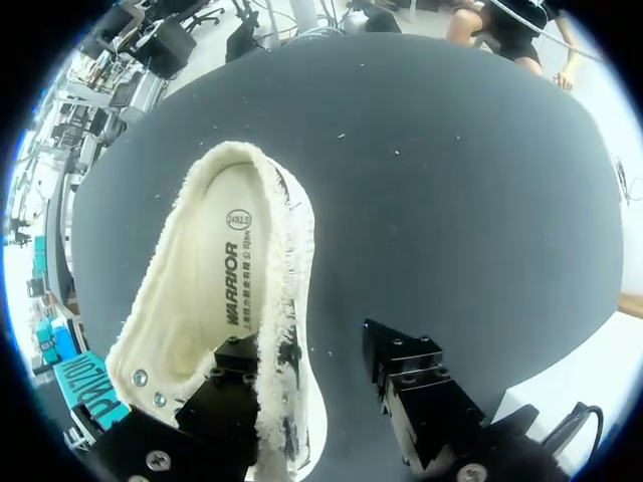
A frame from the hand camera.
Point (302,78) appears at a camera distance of 13.1cm.
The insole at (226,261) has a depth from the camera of 10.7cm.
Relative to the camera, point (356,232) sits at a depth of 12.9cm.
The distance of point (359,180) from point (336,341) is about 10.6cm.
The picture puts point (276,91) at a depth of 13.4cm.
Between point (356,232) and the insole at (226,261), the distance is 7.8cm.
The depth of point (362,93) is 12.6cm.
